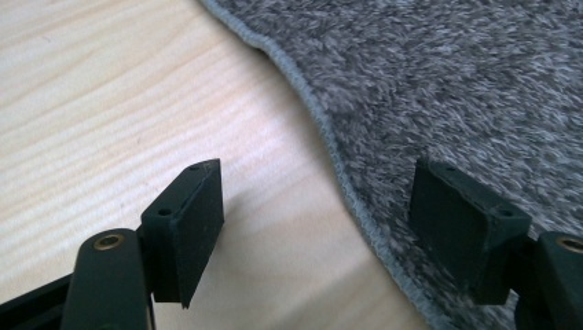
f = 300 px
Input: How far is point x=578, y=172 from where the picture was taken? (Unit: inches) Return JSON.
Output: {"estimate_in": 3.8}
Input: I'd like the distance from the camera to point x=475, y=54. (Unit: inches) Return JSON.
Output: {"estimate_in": 4.9}
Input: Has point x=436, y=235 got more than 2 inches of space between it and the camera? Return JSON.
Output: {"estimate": true}
